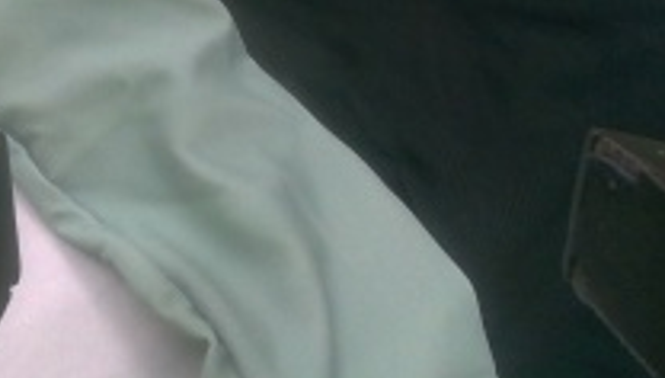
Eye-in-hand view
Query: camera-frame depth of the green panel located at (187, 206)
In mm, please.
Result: It's 158 mm away.
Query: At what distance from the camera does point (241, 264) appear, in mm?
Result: That's 152 mm.
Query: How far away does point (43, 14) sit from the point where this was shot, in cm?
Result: It's about 16.6 cm away.
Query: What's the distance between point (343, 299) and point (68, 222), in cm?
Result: Best guess: 6.8 cm.
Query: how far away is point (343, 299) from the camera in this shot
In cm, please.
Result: It's about 15.6 cm away.
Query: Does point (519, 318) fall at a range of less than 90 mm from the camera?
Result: no
